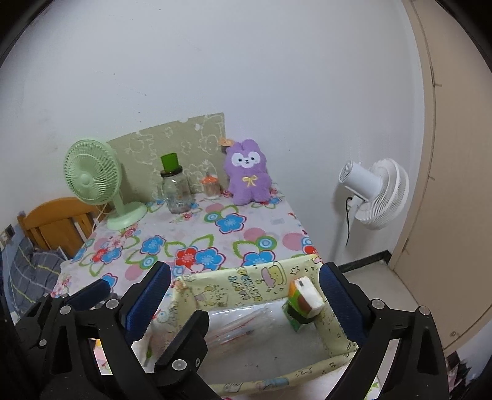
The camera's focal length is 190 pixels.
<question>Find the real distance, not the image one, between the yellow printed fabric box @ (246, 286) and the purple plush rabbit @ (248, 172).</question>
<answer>39.0 centimeters</answer>
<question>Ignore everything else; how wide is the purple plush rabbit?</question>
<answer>12.7 centimeters</answer>
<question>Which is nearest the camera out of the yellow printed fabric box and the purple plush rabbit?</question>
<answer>the yellow printed fabric box</answer>
